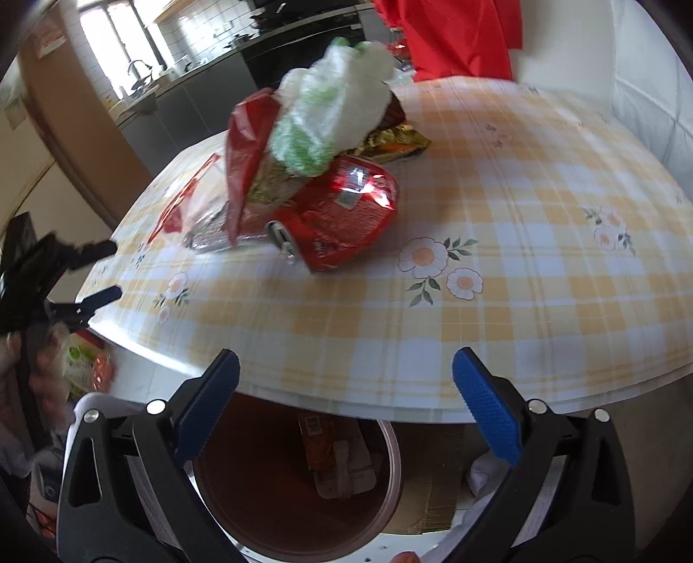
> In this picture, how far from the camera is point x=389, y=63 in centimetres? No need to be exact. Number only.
17
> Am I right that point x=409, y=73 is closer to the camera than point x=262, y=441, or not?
No
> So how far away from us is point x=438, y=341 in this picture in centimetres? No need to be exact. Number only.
16
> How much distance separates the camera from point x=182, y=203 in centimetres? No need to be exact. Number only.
28
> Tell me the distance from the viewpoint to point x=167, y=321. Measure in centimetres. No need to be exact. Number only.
24
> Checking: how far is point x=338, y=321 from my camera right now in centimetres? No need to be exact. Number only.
19
